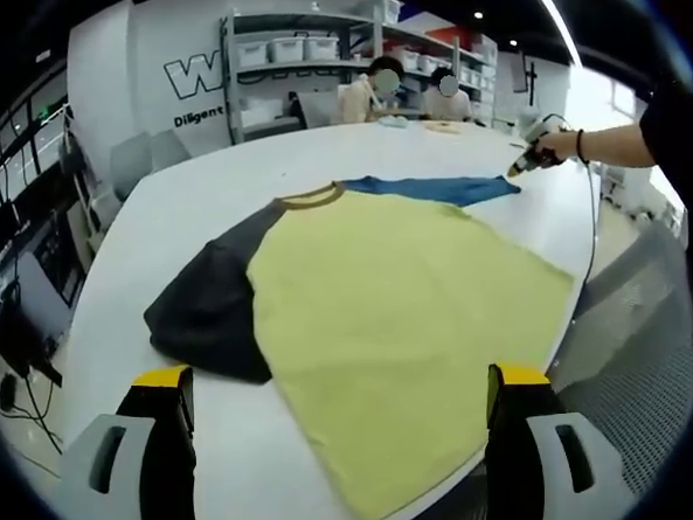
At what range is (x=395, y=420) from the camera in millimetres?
149

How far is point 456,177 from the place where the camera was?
0.526 metres

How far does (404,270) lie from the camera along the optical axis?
273 mm

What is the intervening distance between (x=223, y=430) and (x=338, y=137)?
954 mm

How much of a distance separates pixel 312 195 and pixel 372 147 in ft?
1.330

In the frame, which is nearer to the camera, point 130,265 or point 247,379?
point 247,379

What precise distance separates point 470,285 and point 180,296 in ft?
1.043

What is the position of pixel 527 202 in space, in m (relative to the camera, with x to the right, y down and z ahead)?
(0.404, -0.127, 0.434)

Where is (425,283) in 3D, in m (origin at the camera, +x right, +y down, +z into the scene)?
(0.085, 0.025, 0.257)

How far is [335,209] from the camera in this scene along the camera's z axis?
38.4cm

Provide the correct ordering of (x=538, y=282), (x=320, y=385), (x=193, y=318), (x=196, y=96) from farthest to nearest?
1. (x=196, y=96)
2. (x=538, y=282)
3. (x=193, y=318)
4. (x=320, y=385)

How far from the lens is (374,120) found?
4.752 ft

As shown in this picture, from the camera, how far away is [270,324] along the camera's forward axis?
0.712 feet

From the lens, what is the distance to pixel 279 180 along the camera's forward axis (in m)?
0.513

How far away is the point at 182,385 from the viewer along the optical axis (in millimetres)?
77

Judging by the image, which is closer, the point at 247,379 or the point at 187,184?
the point at 247,379

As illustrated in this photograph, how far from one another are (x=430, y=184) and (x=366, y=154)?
0.833 feet

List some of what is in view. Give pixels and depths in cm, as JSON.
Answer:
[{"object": "white worktop", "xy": [185, 201], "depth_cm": 46.9}]
